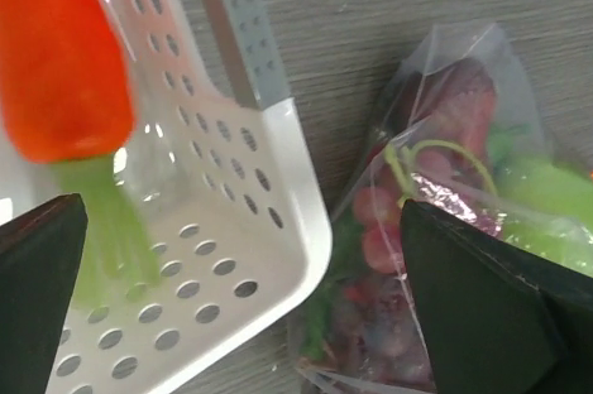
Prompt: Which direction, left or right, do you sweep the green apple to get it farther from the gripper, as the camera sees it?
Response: right

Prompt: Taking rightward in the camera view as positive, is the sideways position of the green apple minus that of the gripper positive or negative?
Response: positive

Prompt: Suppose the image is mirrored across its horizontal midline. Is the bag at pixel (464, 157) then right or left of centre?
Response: right

